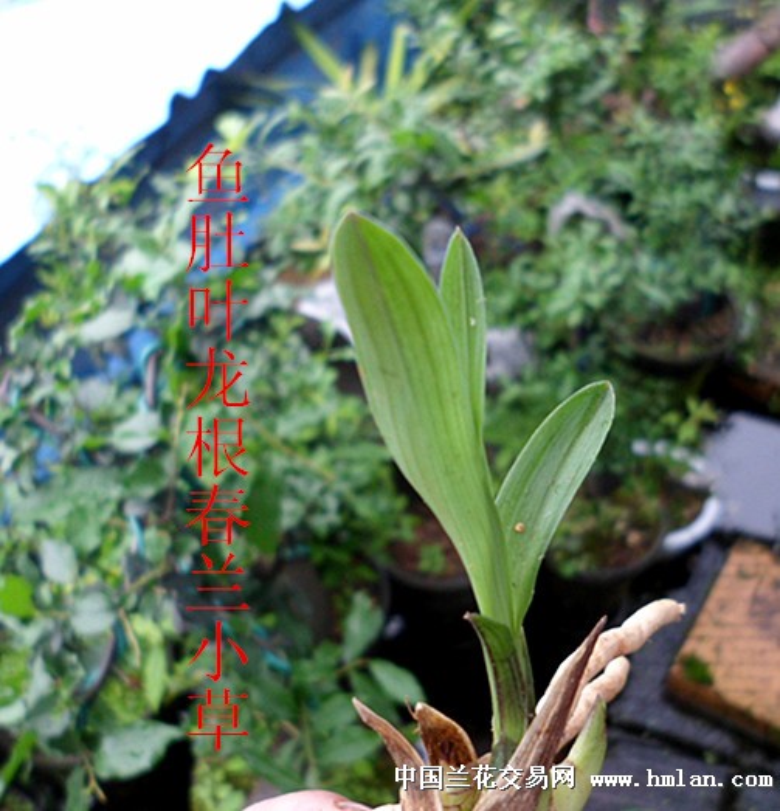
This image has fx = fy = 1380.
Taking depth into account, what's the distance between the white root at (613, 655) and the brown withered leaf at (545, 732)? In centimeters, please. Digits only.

2.3

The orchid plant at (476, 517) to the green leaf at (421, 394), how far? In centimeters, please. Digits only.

2.0

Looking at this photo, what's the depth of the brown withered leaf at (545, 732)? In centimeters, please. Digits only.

18.7

